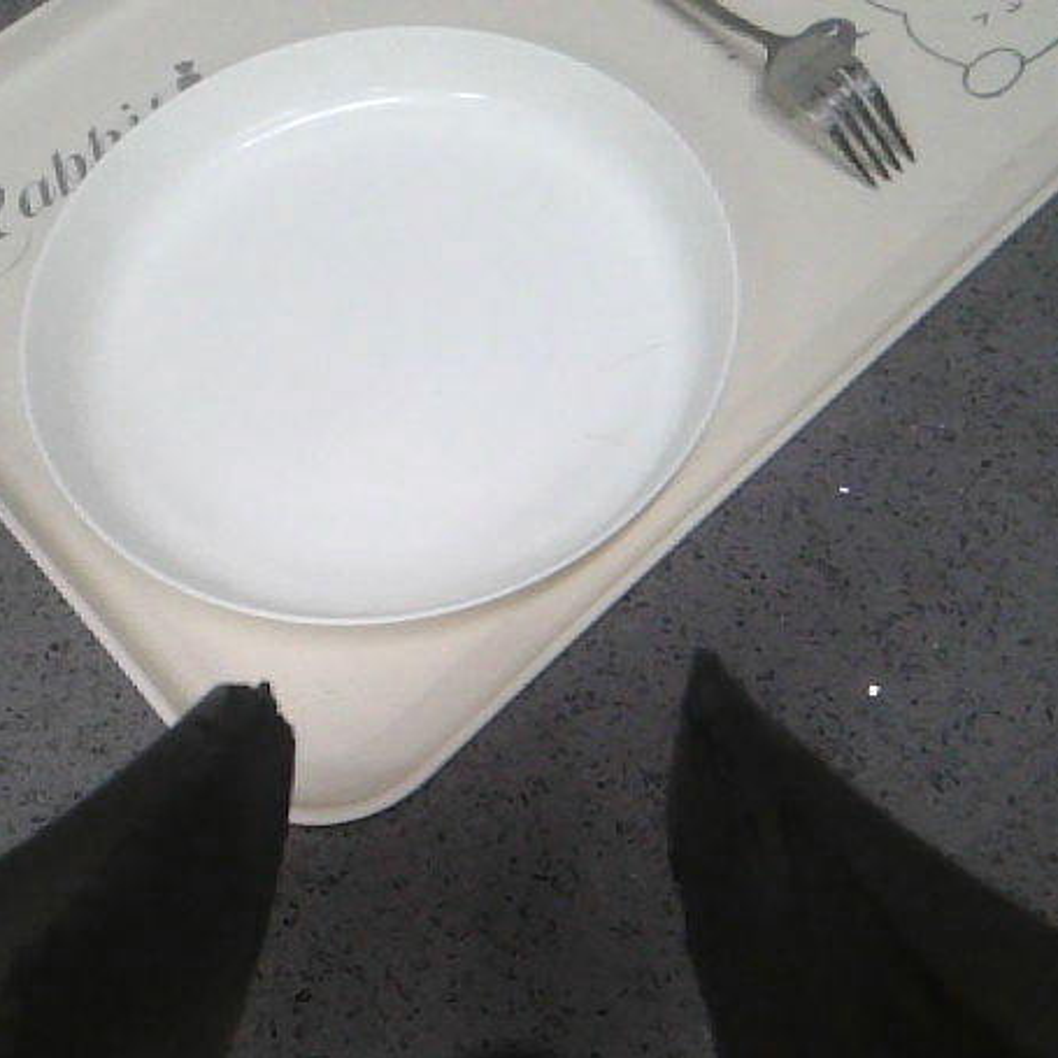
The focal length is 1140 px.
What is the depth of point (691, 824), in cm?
11.3
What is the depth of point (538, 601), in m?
0.271
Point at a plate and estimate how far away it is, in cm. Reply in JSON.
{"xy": [382, 315], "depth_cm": 31.1}
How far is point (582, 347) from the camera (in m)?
0.300
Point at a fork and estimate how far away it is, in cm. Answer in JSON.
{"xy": [817, 80], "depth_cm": 32.9}
